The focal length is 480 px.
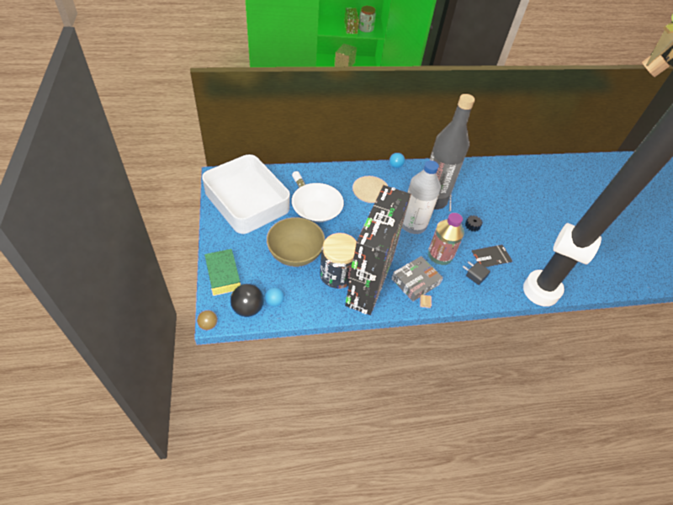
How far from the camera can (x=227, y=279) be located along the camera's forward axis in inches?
39.44

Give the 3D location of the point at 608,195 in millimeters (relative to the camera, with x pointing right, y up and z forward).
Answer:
(454, 95, 799)

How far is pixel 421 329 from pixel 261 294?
1029 millimetres

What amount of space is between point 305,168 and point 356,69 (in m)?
0.301

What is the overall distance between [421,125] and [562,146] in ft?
1.732

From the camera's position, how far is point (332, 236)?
100.2 centimetres

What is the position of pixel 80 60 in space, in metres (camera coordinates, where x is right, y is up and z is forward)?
(-0.514, 0.386, 0.962)

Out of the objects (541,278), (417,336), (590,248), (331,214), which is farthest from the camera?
(417,336)

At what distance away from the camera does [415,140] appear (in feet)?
4.932

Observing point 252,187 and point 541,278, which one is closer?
point 541,278

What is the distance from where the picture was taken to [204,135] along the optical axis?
137.6 cm

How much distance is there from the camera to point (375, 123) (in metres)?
1.429

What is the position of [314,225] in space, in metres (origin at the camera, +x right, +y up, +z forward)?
(-0.051, 0.062, 1.092)

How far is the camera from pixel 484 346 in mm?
1826

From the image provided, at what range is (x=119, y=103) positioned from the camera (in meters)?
2.549

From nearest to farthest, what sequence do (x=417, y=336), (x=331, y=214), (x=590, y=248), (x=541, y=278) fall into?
(x=590, y=248) → (x=541, y=278) → (x=331, y=214) → (x=417, y=336)

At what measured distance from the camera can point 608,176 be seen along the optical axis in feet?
4.444

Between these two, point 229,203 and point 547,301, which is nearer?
point 547,301

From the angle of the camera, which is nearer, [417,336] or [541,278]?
[541,278]

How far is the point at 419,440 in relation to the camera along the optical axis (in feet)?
5.213

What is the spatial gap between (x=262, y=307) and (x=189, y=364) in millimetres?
857

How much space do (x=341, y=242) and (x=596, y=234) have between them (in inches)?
18.93

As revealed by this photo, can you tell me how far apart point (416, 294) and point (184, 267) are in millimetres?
1209
